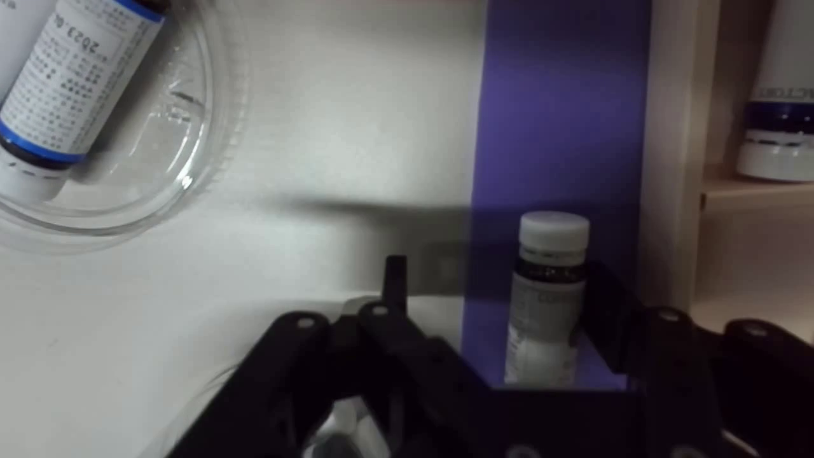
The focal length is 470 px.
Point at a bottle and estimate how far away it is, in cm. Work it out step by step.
Pixel: (549, 266)
Edge pixels: (511, 297), (581, 303)
Apparent span = sqrt((581 - 511)**2 + (303 - 297)**2) = 70 px
Actual span ~ 2.3 cm
Distance from the camera = focal length * actual span / apparent span = 470 * 2.3 / 70 = 15.4 cm
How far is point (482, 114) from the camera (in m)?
0.158
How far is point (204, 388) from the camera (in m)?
0.190
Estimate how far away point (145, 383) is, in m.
0.190
